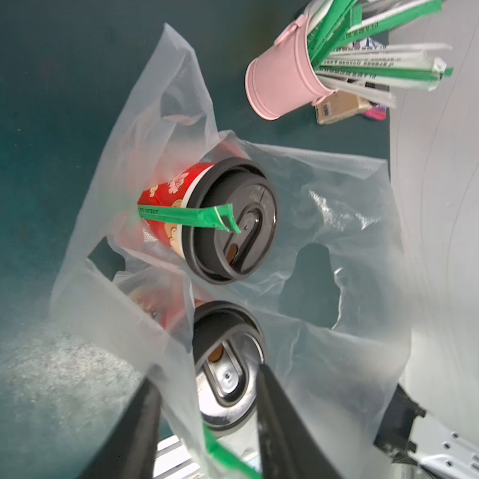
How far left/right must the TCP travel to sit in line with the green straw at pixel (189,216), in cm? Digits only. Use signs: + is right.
-1.2

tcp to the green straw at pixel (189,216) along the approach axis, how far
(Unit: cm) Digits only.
9.2

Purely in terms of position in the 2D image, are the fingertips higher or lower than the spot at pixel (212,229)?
lower

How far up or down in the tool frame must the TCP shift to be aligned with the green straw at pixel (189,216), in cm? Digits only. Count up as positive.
2.1

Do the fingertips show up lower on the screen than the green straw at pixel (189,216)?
yes

